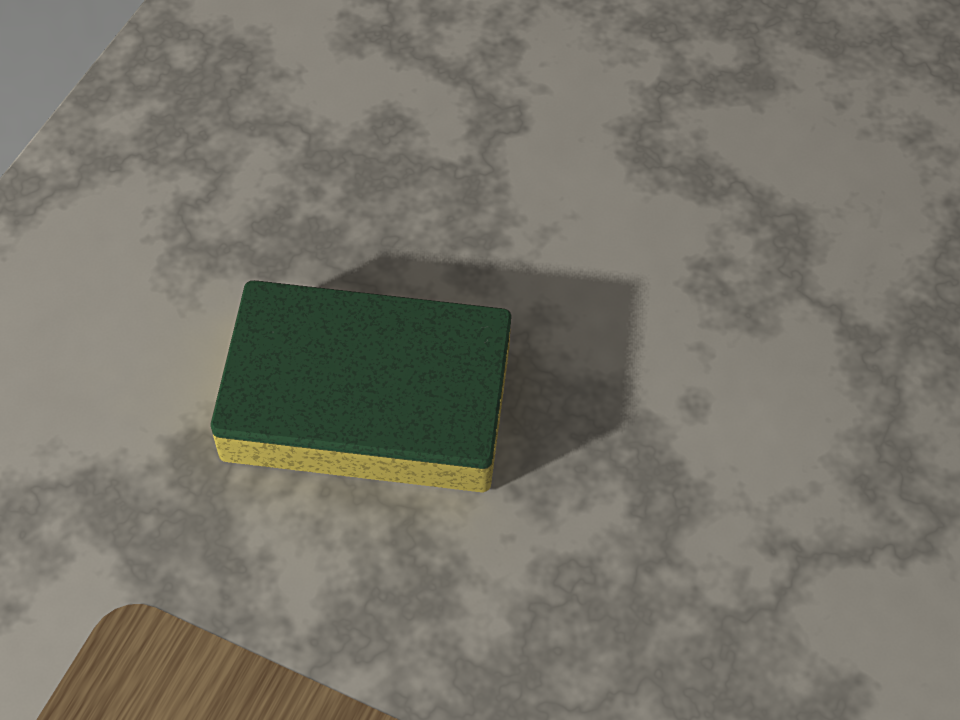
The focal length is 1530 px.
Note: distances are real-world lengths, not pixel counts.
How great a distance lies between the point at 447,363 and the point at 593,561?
0.285ft

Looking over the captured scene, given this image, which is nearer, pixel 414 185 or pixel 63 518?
pixel 63 518

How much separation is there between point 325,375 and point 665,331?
134 millimetres

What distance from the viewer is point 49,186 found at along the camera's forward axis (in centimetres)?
61.4

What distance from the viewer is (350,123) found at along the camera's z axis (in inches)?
24.96

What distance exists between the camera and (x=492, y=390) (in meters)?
0.54

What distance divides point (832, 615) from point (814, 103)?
230 millimetres

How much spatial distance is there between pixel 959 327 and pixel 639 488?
0.14 meters

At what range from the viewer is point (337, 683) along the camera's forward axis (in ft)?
1.67

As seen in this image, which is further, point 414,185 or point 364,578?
point 414,185

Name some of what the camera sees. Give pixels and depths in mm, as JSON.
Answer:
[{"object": "sponge", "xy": [363, 386], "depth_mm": 540}]

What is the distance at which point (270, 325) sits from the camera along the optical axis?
0.55 meters

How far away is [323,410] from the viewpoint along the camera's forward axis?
53.4cm

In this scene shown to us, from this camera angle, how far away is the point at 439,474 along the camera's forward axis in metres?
0.54

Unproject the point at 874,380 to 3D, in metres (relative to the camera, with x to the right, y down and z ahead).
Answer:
(0.149, 0.008, 0.574)

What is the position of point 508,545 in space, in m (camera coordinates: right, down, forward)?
(0.010, 0.065, 0.537)

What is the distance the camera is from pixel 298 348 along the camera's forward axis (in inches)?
21.54
